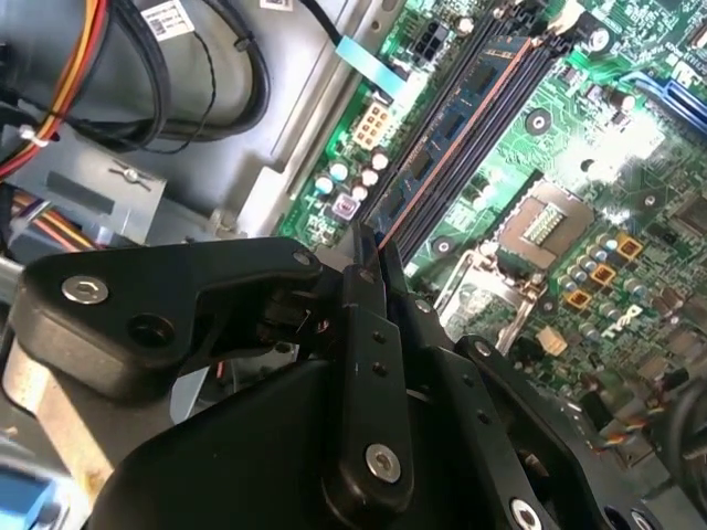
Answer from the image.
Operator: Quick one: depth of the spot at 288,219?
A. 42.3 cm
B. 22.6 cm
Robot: B.
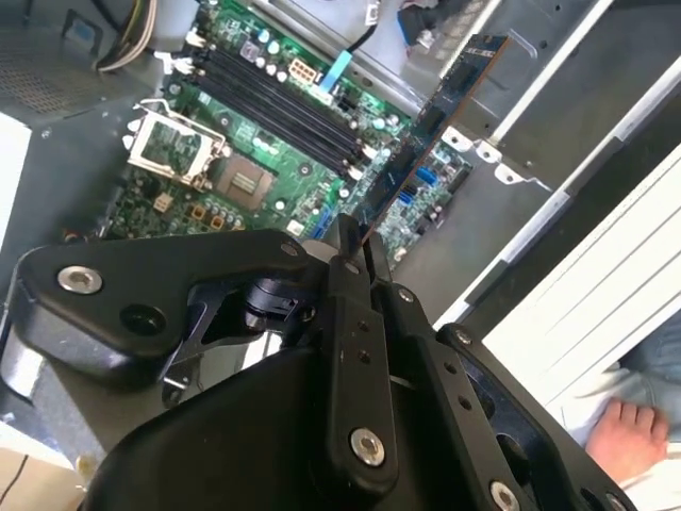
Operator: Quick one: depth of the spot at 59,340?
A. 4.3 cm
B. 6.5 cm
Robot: B.
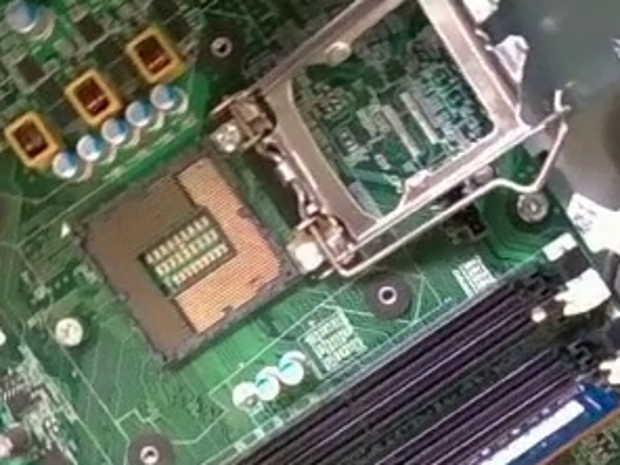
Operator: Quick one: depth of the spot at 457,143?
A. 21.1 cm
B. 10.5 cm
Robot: A.
